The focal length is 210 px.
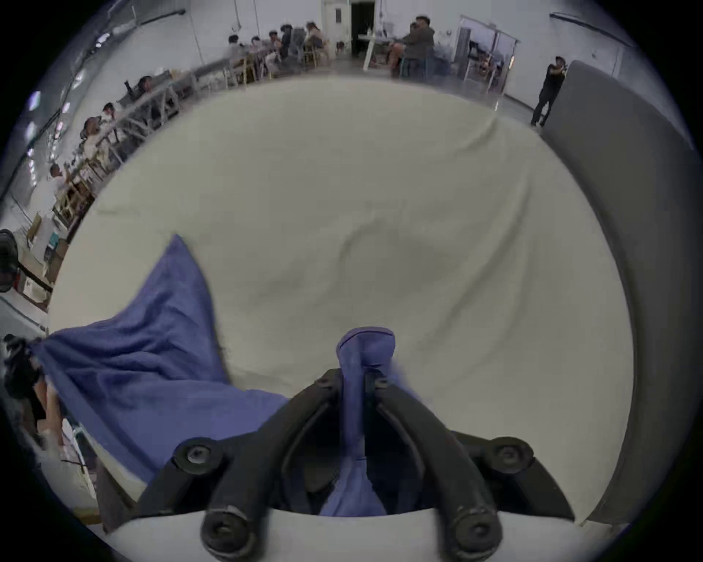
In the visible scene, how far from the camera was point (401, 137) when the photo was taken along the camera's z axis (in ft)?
1.153

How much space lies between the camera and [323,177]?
28.9 centimetres

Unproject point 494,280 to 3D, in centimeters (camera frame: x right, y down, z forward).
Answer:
(17.7, 0.0, 21.9)

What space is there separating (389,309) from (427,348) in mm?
56

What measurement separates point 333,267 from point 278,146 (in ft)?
0.978

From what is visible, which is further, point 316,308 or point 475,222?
point 475,222

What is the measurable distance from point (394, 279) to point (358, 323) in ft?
0.202

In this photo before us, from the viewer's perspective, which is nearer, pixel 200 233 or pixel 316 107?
pixel 200 233

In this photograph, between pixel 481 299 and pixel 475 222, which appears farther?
pixel 475 222

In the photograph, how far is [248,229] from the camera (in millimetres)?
250

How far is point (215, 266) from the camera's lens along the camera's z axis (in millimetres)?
228

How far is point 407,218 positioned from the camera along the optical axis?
0.837ft

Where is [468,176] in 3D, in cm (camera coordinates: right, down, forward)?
(20.8, -18.5, 30.2)

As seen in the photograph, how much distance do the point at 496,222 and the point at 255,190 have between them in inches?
14.74

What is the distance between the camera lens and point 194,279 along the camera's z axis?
0.177 m

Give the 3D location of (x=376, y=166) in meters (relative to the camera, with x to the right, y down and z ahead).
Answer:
(0.040, -0.184, 0.301)

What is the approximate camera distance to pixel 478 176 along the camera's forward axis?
30.6 cm

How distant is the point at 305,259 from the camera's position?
9.06 inches

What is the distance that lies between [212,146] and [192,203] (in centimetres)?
22.5

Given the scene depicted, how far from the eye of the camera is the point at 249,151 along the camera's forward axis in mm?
338

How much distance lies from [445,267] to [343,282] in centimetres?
11.8

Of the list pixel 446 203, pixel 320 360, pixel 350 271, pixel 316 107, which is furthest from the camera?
pixel 316 107

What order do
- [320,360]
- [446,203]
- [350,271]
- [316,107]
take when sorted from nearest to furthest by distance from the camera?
[320,360] < [350,271] < [446,203] < [316,107]
